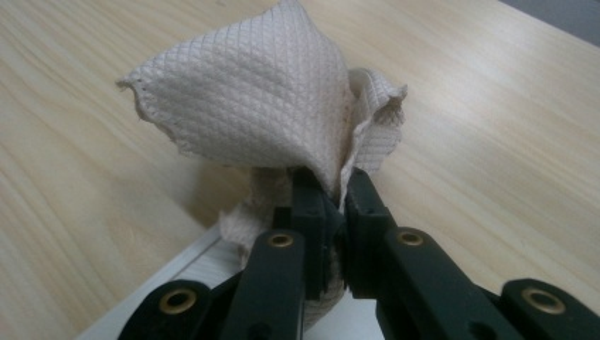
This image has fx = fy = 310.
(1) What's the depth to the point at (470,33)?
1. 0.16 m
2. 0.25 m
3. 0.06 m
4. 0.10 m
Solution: 2. 0.25 m
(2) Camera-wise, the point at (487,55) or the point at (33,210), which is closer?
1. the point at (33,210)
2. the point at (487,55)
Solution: 1. the point at (33,210)
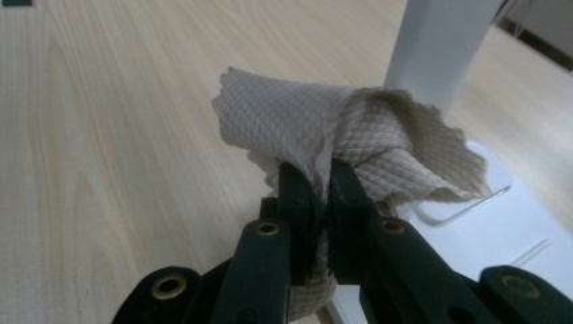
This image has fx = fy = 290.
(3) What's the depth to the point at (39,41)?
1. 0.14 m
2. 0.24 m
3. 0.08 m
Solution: 2. 0.24 m
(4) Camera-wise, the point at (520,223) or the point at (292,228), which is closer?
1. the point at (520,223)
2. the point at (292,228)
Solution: 2. the point at (292,228)
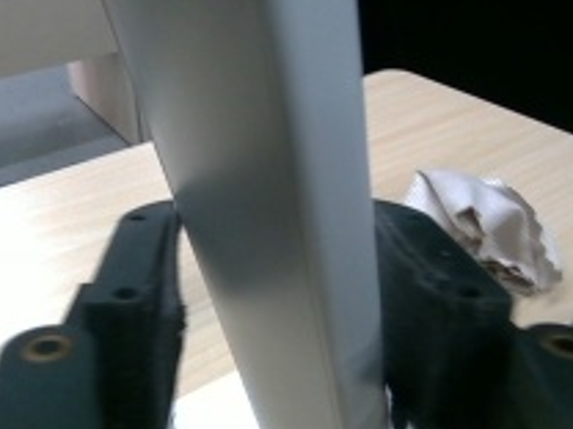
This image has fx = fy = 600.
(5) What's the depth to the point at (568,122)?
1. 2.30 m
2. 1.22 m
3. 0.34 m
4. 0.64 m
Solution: 2. 1.22 m
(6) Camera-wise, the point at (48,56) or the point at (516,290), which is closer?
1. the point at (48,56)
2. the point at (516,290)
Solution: 2. the point at (516,290)
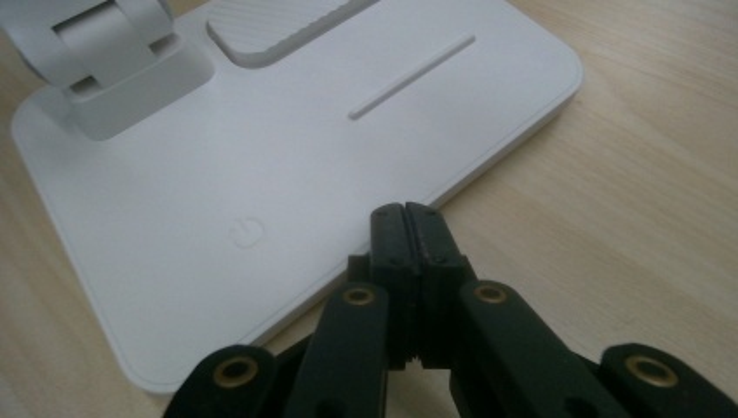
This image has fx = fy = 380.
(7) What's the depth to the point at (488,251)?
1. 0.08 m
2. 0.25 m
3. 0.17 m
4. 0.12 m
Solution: 4. 0.12 m
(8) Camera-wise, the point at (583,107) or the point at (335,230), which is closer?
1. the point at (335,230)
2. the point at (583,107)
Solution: 1. the point at (335,230)
